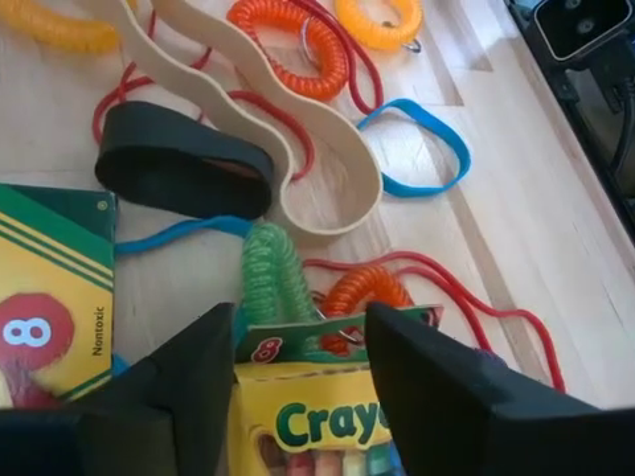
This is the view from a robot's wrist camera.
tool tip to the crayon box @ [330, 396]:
2.1 cm
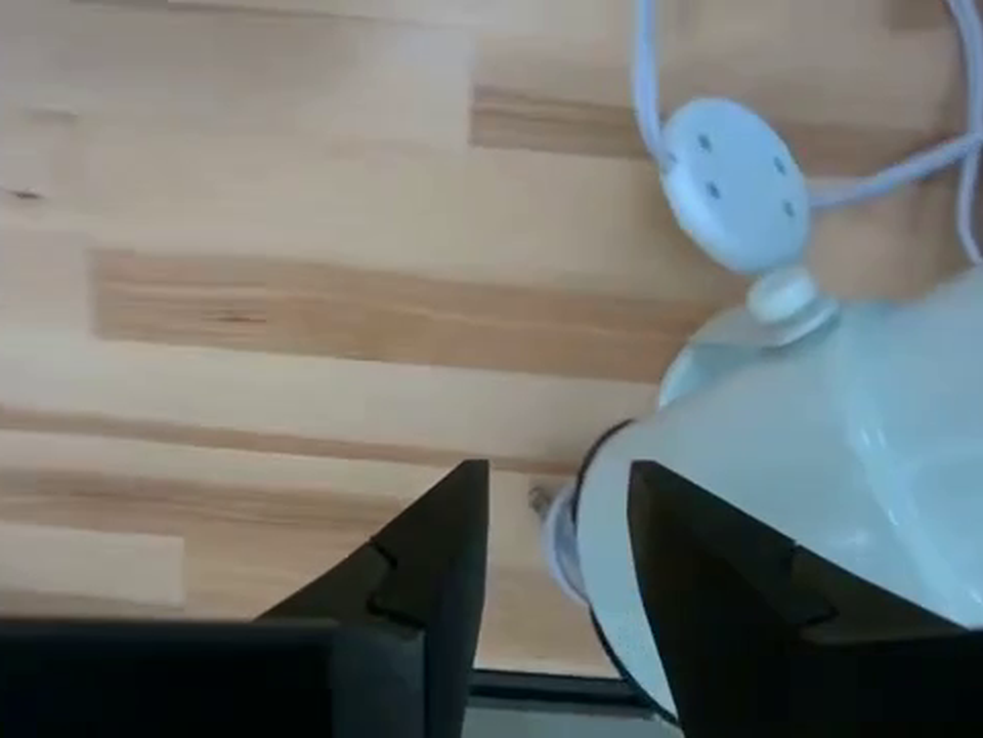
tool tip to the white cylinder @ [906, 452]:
7.7 cm
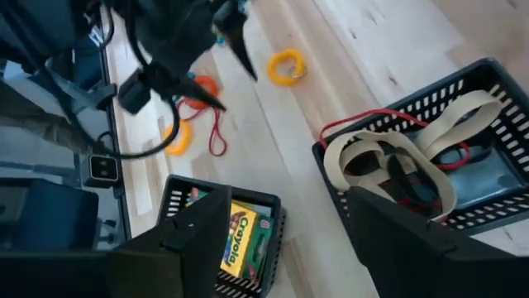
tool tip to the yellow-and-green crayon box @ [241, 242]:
19.6 cm
